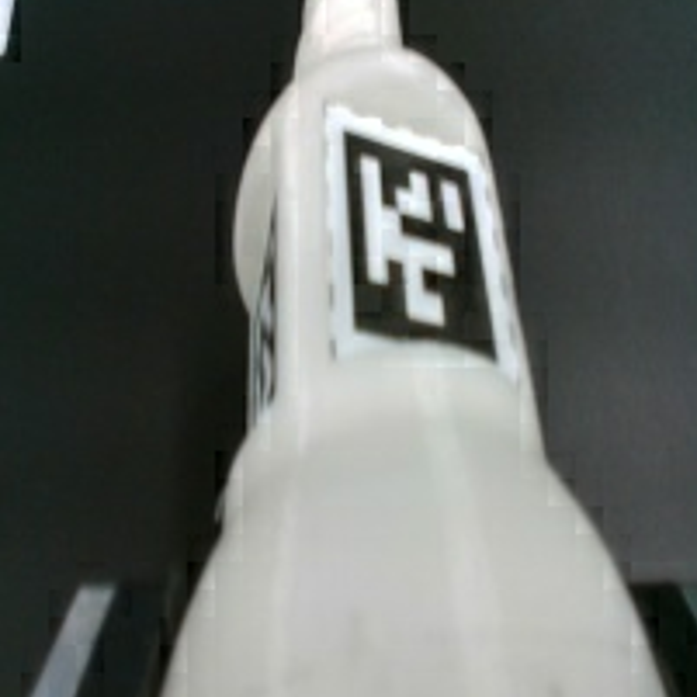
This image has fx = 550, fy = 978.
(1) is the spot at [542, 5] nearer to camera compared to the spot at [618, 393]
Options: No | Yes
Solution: No
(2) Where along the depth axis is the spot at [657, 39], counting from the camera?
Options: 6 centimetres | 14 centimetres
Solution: 14 centimetres
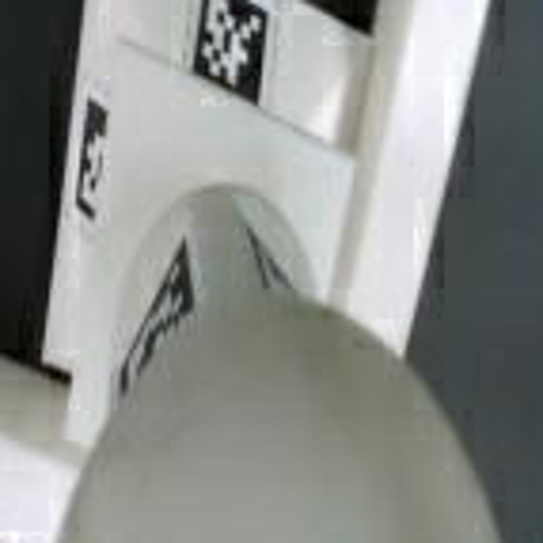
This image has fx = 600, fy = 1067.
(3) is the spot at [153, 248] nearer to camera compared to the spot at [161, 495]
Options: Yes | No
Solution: No
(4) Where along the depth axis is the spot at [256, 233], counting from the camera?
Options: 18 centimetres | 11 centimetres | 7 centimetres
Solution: 11 centimetres
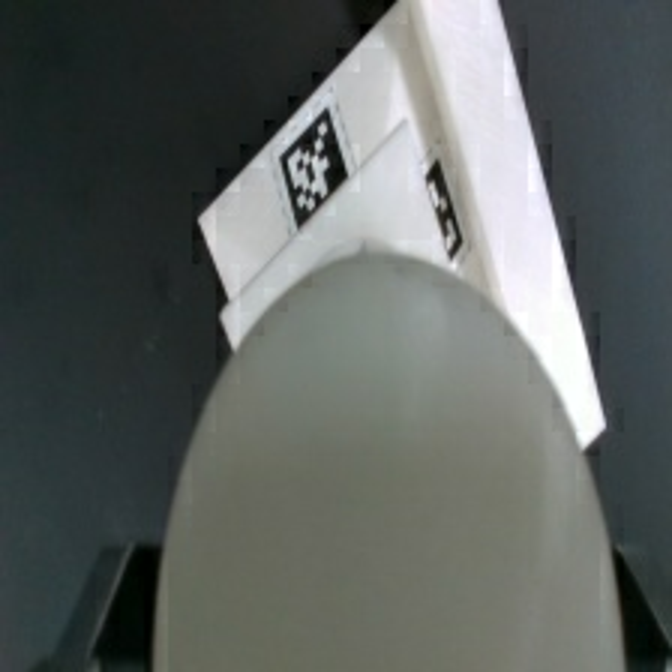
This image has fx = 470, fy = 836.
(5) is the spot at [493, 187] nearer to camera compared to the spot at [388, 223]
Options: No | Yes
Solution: No
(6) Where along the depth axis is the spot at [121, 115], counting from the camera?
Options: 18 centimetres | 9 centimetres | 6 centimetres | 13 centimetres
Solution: 18 centimetres
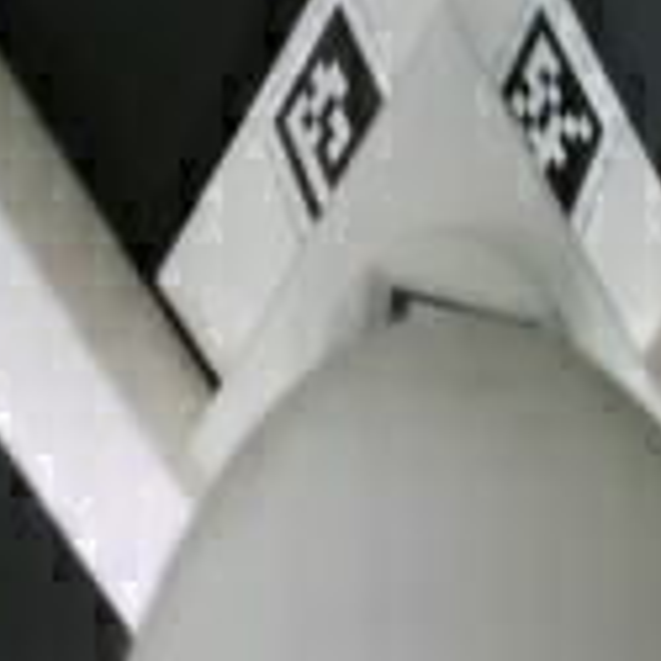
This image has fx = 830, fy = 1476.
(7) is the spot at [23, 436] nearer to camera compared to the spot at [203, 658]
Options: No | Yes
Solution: No
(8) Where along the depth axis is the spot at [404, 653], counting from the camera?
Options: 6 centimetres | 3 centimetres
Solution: 6 centimetres
